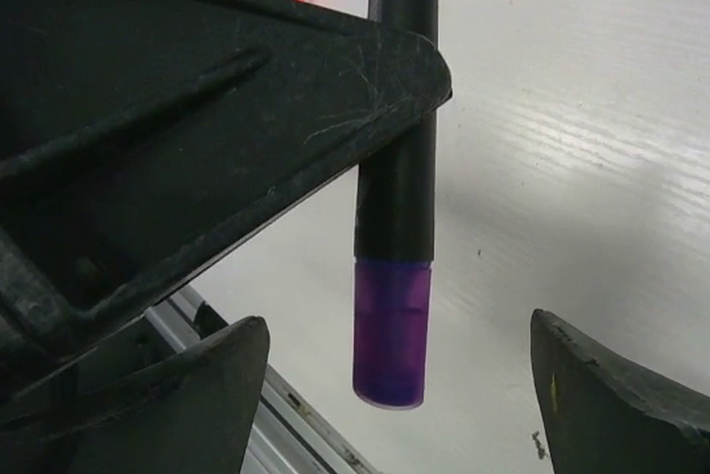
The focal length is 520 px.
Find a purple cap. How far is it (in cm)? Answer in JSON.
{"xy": [391, 289], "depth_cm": 11.0}
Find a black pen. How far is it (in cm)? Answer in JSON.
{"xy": [393, 223], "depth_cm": 10.9}
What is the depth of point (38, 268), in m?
0.069
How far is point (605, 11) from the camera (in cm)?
22.1
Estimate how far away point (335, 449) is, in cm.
30.2
